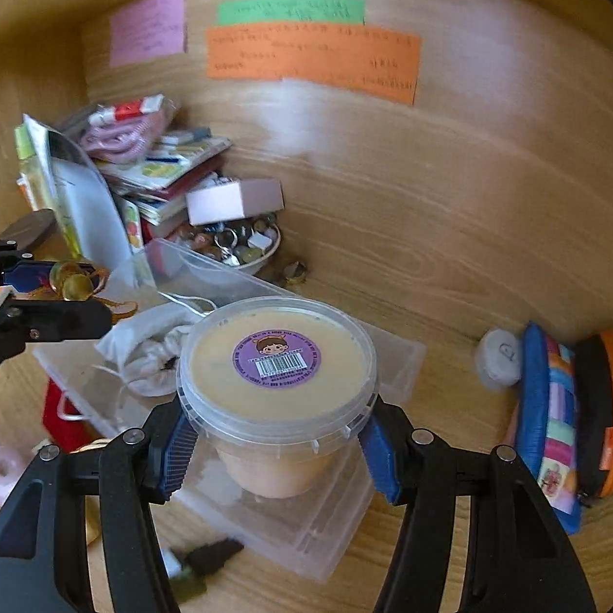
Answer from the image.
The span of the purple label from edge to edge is 3 cm.
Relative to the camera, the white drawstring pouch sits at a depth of 22 cm.
